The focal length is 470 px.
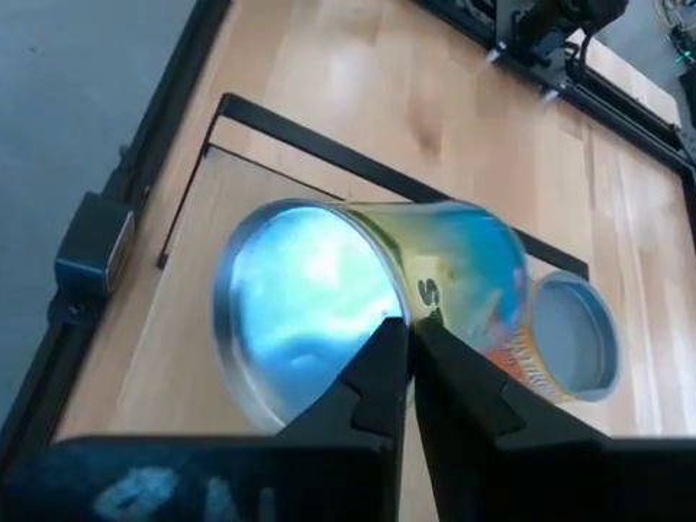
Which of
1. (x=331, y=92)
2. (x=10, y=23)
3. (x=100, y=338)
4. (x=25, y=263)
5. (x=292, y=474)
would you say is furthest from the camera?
(x=10, y=23)

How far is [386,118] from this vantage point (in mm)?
471

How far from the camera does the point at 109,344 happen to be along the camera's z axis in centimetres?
29.6

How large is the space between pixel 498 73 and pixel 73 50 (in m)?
1.023

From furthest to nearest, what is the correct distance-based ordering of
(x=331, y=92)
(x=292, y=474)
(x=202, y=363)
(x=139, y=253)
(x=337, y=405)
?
(x=331, y=92), (x=139, y=253), (x=202, y=363), (x=337, y=405), (x=292, y=474)

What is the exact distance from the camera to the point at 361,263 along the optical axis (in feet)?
0.394

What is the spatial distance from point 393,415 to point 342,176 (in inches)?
14.68

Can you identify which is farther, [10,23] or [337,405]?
[10,23]

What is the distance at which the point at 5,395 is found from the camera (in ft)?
2.741

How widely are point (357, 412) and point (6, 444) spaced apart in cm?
27.8

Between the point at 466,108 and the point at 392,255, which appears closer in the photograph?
the point at 392,255

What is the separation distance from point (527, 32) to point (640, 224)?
305mm

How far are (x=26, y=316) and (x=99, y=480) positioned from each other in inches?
40.82

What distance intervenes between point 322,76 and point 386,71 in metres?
0.082

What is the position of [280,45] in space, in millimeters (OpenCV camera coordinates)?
(-62, -201, 439)

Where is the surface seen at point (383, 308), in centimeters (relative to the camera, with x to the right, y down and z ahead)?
(0.9, 1.2, 11.8)

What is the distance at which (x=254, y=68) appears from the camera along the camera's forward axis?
0.417m

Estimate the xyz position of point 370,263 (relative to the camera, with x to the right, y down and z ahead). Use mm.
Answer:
(6, 0, 118)

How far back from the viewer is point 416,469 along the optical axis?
0.198m

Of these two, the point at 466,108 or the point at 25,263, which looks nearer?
the point at 466,108

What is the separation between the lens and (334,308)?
0.416 ft

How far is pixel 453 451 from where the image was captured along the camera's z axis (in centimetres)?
7.6

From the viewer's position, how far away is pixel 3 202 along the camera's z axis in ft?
3.099
